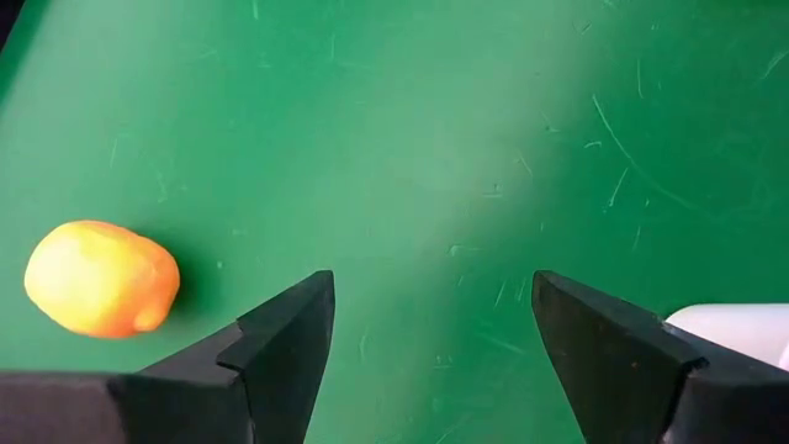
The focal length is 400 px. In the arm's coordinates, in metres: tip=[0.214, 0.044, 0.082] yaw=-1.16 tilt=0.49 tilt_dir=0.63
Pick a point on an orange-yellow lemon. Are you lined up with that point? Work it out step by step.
Orange-yellow lemon: at (102, 278)
Where the gripper would land: (439, 287)
Offset right in the image ≈ -0.150 m
Offset up in the image ≈ 0.004 m
Image right, in the arm's axes = (cos(yaw), sin(yaw)) = (cos(-1.16), sin(-1.16)) = (0.399, -0.917)
Image up, in the arm's axes = (-sin(yaw), cos(yaw)) = (0.917, 0.399)
Move = offset right × image right + offset up × image up = -0.150 × (0.399, -0.917) + 0.004 × (0.917, 0.399) = (-0.056, 0.139) m
Goal = tip + move = (0.214, 0.044) + (-0.056, 0.139) = (0.158, 0.183) m
Length of the move = √((-0.056)² + 0.139²) = 0.150 m
Lined up (within 0.02 m)? 0.150 ≥ 0.02, so no
